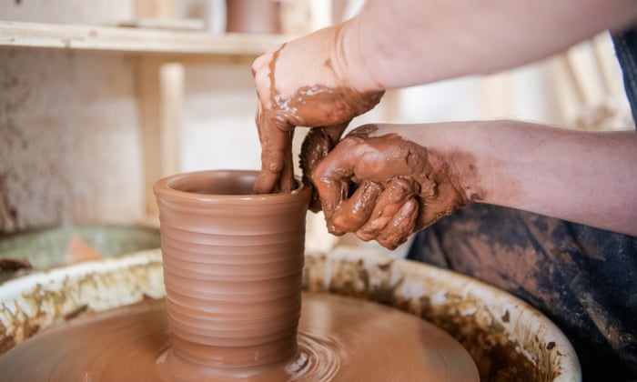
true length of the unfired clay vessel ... 7 in
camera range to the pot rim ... 29 in
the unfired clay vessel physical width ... 4 in
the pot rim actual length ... 5 in
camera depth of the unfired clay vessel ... 30 in
